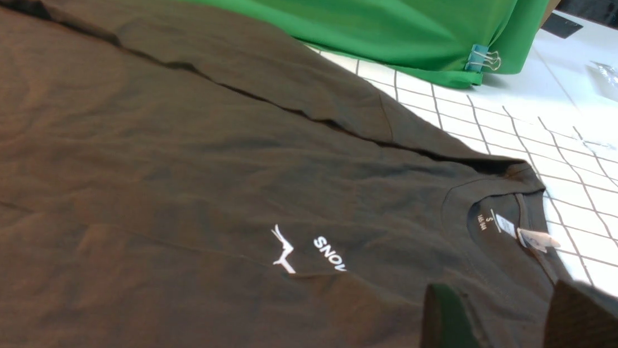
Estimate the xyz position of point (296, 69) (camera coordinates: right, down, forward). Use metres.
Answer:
(-0.013, -0.114, 0.556)

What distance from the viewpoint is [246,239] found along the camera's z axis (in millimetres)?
333

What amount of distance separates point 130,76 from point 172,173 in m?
0.14

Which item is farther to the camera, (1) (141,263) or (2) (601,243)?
(2) (601,243)

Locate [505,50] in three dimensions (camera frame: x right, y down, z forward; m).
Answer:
(0.264, -0.166, 0.682)

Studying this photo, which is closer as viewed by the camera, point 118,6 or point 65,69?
point 65,69

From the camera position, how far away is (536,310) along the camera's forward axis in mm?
343

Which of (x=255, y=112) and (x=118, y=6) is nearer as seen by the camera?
(x=255, y=112)

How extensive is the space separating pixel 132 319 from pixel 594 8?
7.104 ft

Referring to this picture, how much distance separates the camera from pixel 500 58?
68.7 centimetres

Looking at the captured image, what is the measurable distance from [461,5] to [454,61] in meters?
0.07

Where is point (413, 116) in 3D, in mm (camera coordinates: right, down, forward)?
(112, -62, 542)

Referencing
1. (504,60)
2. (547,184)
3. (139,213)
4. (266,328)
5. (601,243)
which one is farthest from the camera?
(504,60)

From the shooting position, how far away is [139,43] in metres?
0.51

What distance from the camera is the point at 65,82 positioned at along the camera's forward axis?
423 mm

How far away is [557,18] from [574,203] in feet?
2.73

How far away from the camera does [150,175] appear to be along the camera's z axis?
35.8cm

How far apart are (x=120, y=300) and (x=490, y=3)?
539mm

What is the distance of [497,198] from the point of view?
452mm

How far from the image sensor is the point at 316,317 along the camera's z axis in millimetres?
295

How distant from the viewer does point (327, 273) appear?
322mm

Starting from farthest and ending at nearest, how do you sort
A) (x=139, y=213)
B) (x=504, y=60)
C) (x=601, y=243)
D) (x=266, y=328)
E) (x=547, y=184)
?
(x=504, y=60) > (x=547, y=184) > (x=601, y=243) > (x=139, y=213) > (x=266, y=328)

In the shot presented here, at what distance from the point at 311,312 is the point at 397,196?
0.15 m
